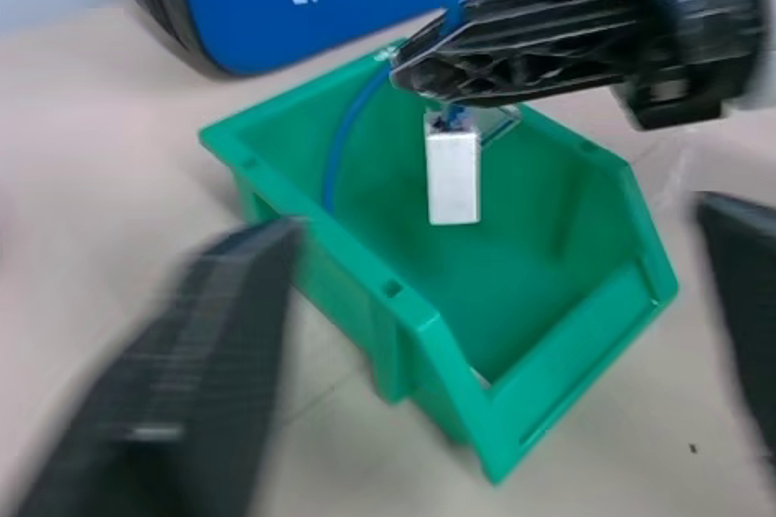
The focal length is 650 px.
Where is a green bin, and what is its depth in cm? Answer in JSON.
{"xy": [442, 344], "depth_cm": 18.9}
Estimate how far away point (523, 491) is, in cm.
22.8
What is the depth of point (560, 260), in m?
0.289
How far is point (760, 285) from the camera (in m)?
0.082
